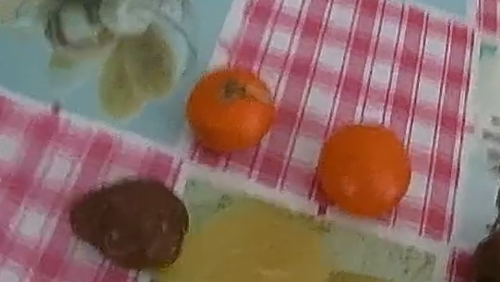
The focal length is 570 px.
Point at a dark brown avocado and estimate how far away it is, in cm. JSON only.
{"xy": [127, 222], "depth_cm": 19.8}
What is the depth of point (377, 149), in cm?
21.4
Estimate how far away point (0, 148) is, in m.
0.234
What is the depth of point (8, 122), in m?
0.241
